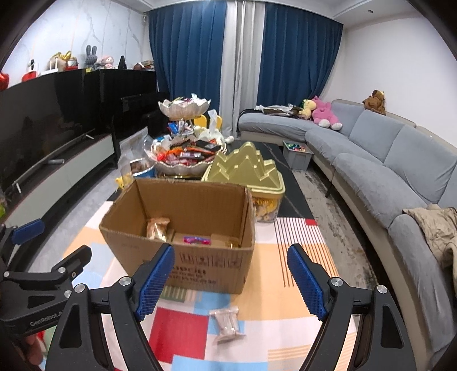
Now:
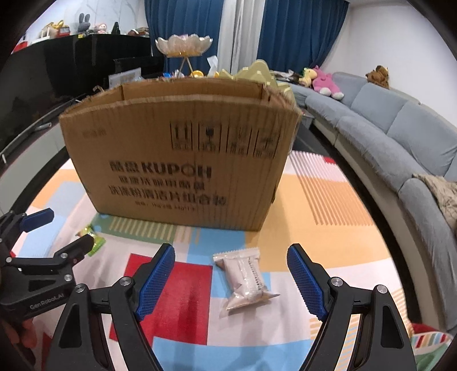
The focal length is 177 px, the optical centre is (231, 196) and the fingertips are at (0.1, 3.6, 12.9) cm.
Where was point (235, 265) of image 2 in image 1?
[221, 318]
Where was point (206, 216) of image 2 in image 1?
[205, 286]
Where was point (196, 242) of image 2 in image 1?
[199, 301]
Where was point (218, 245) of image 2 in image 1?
[212, 304]
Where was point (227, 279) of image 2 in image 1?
[217, 324]
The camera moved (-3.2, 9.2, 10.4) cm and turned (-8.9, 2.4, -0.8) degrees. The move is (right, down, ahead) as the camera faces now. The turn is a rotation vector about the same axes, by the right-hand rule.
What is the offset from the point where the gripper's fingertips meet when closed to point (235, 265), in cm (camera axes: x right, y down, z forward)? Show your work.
Same point in image 1: (221, 318)
Lens distortion: too large to triangulate
Estimated depth ≈ 15.4 cm
Right of the camera ≈ 0.4 cm
Down from the camera ≈ 6.4 cm
From the fingertips = (right, down, depth) - fingertips = (0.4, 6.4, 15.4) - (0.1, 3.6, 12.9) = (0.3, 2.8, 2.5) cm
If I closed now, would that point be between the fingertips? no
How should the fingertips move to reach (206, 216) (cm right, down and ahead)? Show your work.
Same point in image 1: (205, 286)
Lens distortion: too large to triangulate
Estimated depth ≈ 19.3 cm
Right of the camera = (x - centre x) × depth / focal length = (206 - 231) × 19.3 / 177 = -2.7 cm
Down from the camera = (y - centre y) × depth / focal length = (216 - 196) × 19.3 / 177 = 2.2 cm
From the fingertips = (right, down, depth) - fingertips = (-2.7, 2.2, 19.3) - (0.1, 3.6, 12.9) = (-2.8, -1.4, 6.4) cm
If I closed now, would that point be between the fingertips? no
